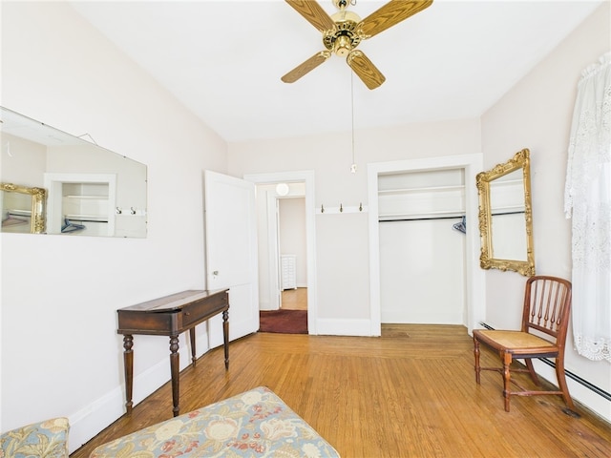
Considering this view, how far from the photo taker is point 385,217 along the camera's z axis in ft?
12.3

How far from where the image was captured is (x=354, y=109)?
111 inches

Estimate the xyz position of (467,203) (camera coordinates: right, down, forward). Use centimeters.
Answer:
(204, -32, 321)

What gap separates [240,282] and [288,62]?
8.11 ft

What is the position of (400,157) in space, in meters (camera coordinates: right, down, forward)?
(1.21, -0.91, 3.25)

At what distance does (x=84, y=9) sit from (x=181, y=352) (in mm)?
2772

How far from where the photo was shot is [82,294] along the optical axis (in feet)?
5.25

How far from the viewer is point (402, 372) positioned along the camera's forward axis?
2.39 metres

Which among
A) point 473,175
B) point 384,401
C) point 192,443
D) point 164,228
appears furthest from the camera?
point 473,175

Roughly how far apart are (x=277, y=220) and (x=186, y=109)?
2.40 meters

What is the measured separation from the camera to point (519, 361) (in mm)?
2498

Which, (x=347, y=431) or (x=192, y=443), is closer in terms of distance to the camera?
(x=192, y=443)

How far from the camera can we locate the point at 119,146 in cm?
190

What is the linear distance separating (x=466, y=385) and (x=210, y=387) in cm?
218

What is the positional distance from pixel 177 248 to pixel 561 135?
340 cm

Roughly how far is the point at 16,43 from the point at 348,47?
1.71m

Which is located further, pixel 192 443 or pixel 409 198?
pixel 409 198

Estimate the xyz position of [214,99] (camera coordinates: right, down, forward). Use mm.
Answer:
(-928, -1316, 2594)

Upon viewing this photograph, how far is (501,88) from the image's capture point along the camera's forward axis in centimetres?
249

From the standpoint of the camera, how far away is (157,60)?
2.03 m

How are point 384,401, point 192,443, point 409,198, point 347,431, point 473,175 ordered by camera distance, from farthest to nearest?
1. point 409,198
2. point 473,175
3. point 384,401
4. point 347,431
5. point 192,443

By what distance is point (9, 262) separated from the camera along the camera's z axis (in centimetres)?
125

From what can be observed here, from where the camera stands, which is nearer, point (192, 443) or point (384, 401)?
point (192, 443)
